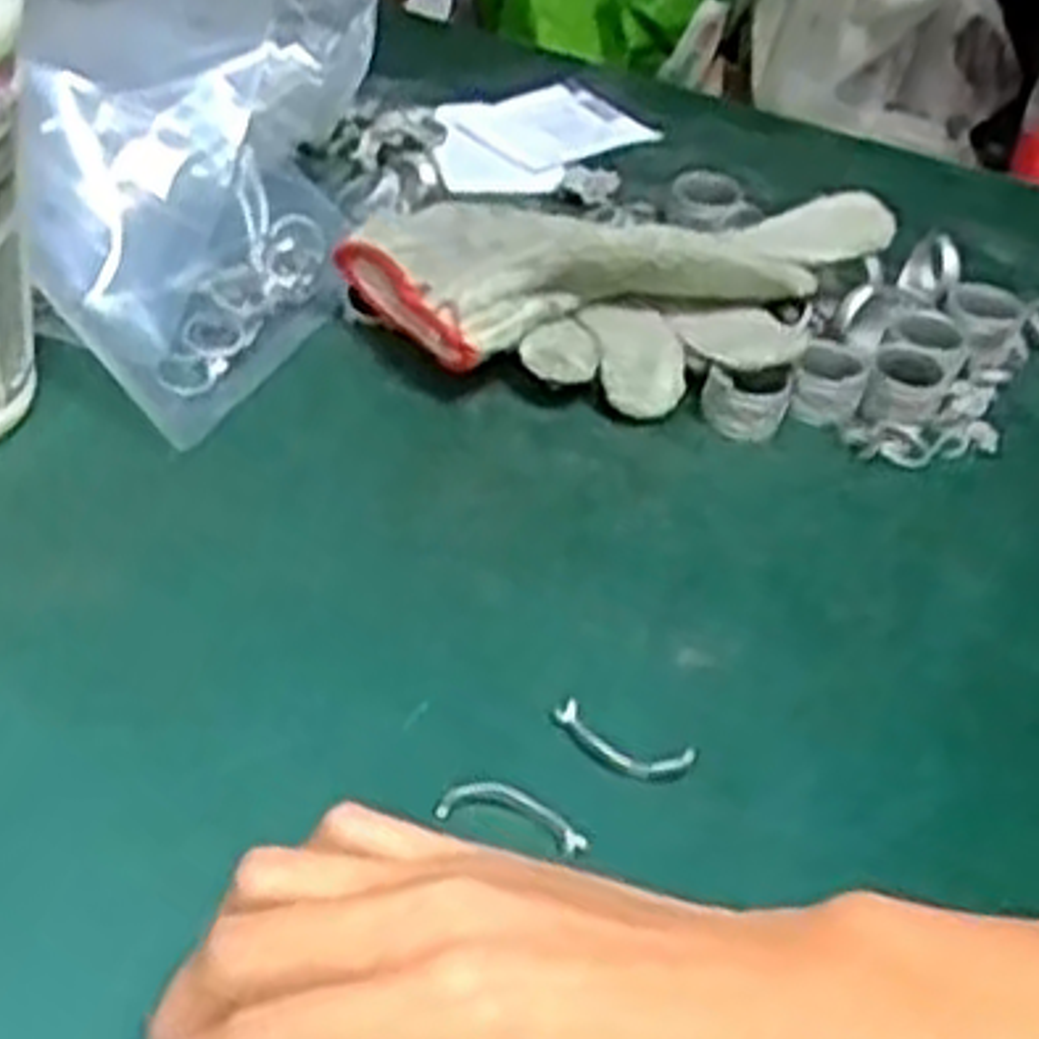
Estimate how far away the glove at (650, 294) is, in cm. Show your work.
Endpoints: (335, 261), (892, 243)
Actual span ≈ 19.3 cm
Span in pixels = √((892 - 335)² + (261 - 243)²) = 557 px
Focal length ≈ 1630 px
Depth = focal length · actual span / span in pixels = 1630 · 19.3 / 557 = 56.5 cm
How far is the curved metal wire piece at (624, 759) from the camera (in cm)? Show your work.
Endpoints: (550, 715), (689, 773)
Actual span ≈ 3.9 cm
Span in pixels = √((689 - 550)² + (773 - 715)²) = 151 px
Depth = focal length · actual span / span in pixels = 1630 · 3.9 / 151 = 42.1 cm
